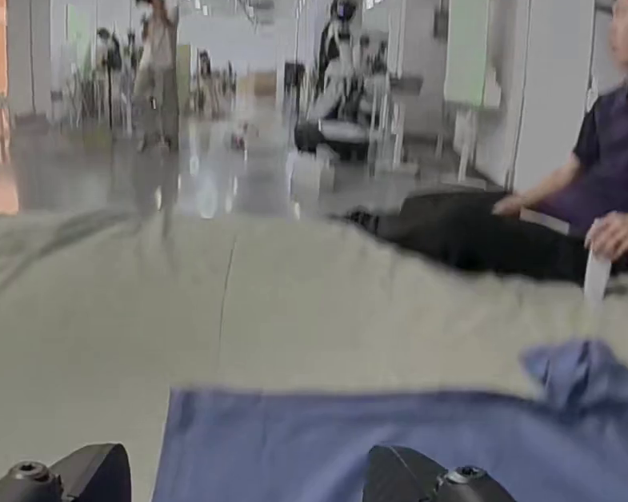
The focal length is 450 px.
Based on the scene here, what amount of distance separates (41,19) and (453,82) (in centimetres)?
583.4

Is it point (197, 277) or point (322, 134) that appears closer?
point (197, 277)

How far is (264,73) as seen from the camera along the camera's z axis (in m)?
6.91

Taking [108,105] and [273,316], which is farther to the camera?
[108,105]

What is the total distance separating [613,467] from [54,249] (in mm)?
950

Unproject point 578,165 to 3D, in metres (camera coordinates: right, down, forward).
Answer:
(0.705, -0.223, 1.080)

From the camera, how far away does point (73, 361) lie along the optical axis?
1.590 ft

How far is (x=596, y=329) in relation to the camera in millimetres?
673

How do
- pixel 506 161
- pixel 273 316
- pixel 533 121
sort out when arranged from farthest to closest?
pixel 506 161 → pixel 533 121 → pixel 273 316

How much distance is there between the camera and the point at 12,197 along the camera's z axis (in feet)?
9.65

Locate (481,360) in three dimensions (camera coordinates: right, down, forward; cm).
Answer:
(22.7, 14.4, 58.0)

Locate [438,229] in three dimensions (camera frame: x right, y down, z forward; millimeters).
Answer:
(231, -40, 832)

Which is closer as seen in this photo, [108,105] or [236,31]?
[108,105]

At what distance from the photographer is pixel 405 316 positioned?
0.68 metres

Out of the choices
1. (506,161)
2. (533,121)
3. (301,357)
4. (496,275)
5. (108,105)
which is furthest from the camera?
(108,105)

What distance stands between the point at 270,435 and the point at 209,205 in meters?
2.69

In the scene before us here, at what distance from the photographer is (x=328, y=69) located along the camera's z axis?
13.400ft

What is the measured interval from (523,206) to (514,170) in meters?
2.80

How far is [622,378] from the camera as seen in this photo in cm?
51.9

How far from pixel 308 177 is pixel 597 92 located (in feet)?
6.92

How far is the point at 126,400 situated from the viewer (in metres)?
0.44

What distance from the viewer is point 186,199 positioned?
308.2cm

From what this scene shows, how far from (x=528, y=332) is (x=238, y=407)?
1.518 feet
